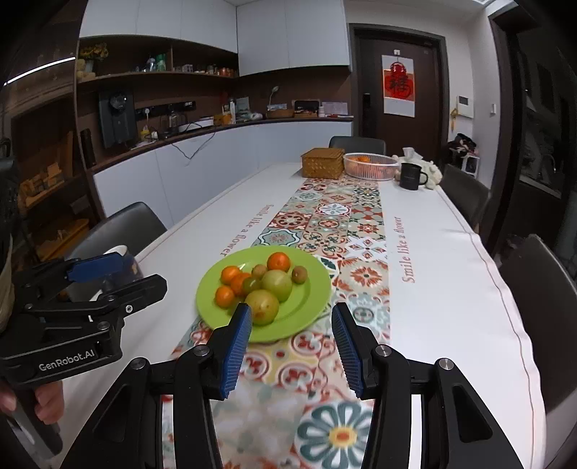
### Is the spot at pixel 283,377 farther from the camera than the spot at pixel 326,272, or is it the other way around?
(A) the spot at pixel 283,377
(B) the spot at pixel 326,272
(B) the spot at pixel 326,272

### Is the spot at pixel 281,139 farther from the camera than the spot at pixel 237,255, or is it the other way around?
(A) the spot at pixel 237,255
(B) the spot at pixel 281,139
(B) the spot at pixel 281,139

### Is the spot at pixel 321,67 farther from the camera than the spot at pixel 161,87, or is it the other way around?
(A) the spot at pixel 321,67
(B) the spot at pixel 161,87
(A) the spot at pixel 321,67

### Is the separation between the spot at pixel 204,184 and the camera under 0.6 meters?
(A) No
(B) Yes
(A) No

